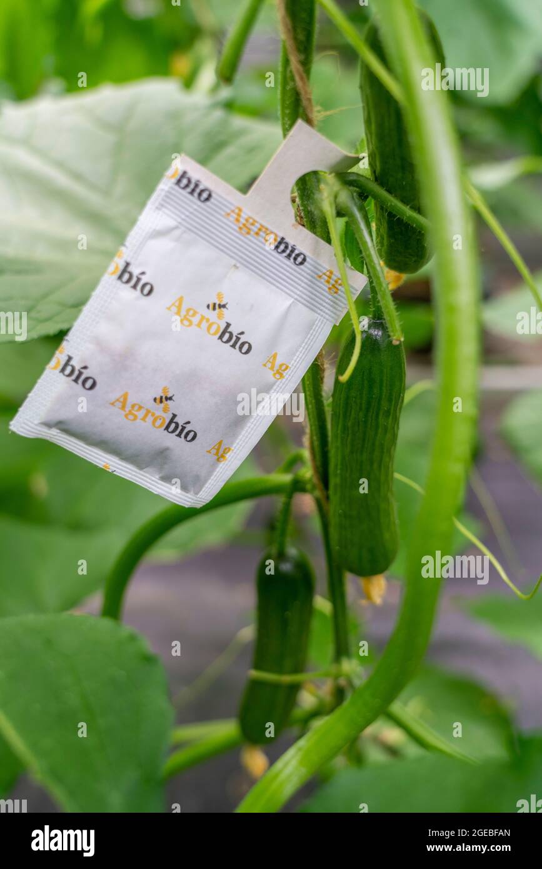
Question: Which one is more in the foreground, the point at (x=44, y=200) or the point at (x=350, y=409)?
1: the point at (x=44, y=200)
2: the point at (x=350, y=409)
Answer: 2

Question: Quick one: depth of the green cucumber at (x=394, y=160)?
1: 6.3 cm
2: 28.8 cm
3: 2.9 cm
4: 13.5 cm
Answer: 2

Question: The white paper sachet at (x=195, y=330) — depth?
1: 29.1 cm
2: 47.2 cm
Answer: 1

